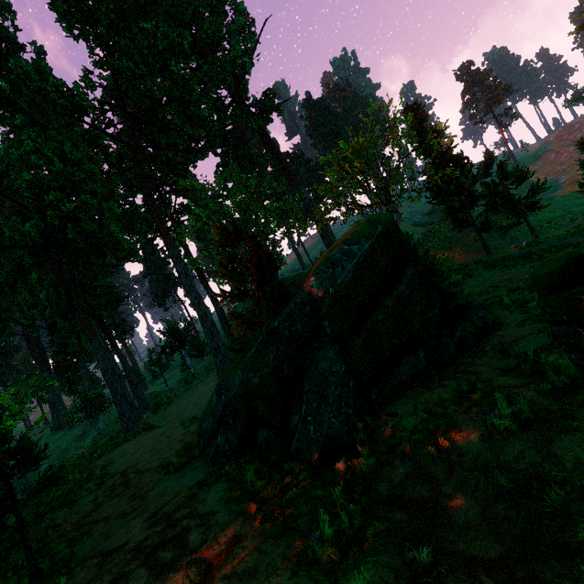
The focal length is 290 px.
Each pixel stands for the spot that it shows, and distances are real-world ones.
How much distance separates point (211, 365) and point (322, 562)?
42180 mm

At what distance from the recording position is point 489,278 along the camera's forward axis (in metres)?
12.0

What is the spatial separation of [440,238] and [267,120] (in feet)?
70.4

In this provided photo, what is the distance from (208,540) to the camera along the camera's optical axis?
491 centimetres

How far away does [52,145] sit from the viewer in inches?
754

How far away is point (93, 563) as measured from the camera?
5.59 metres

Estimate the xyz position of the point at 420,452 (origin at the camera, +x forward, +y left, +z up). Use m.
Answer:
(5.18, -2.26, -2.83)

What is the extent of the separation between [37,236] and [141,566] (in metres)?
22.1

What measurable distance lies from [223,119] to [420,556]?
3256 cm

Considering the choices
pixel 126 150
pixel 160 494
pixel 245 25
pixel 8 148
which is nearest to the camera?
pixel 160 494

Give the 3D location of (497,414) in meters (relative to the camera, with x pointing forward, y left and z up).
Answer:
(4.31, -3.01, -1.80)

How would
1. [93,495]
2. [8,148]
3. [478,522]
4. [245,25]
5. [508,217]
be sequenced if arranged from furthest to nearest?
[245,25]
[508,217]
[8,148]
[93,495]
[478,522]

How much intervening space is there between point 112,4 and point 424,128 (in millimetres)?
27260

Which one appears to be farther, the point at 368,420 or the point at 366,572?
the point at 368,420

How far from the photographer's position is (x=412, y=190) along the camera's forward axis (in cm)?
1766

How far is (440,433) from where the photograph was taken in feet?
16.8

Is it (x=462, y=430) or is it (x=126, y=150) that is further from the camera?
(x=126, y=150)

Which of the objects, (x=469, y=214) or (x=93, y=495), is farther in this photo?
(x=469, y=214)

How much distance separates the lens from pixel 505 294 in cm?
1043

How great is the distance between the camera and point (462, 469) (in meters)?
4.42

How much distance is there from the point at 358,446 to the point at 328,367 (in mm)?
1757

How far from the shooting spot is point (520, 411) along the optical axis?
4.23 meters

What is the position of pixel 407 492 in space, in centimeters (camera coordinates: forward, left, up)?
(471, -185, -322)
